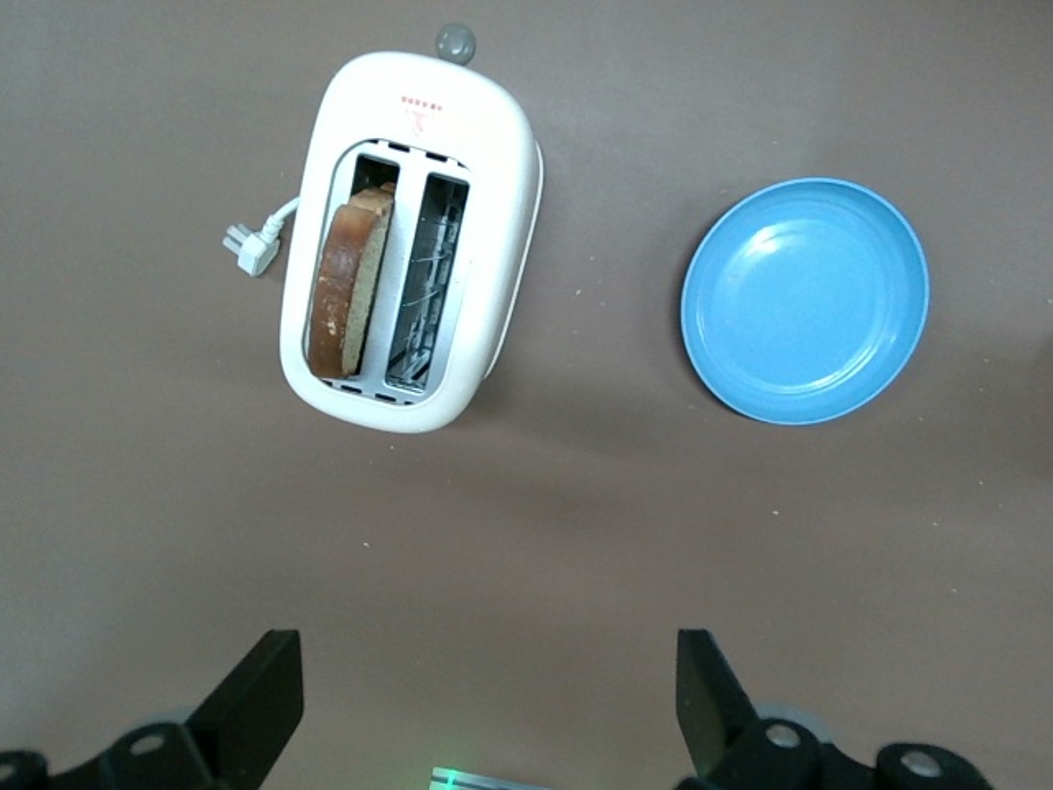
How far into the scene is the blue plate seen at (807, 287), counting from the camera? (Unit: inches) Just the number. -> 20.5
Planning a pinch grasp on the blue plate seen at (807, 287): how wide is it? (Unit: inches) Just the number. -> 7.7
